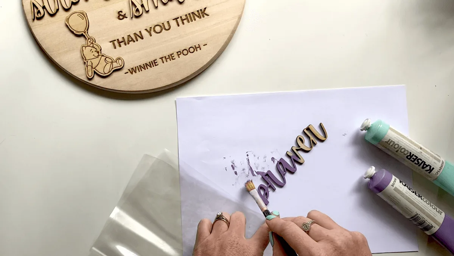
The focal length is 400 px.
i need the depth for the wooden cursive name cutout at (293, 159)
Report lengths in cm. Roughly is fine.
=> approx. 51 cm
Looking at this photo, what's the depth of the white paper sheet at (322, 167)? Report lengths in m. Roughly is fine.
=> approx. 0.51 m
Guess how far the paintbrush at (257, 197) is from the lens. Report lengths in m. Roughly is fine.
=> approx. 0.49 m
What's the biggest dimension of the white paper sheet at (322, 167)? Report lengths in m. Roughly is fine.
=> approx. 0.31 m
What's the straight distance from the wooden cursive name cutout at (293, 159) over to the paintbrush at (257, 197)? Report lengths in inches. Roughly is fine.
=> approx. 3 in
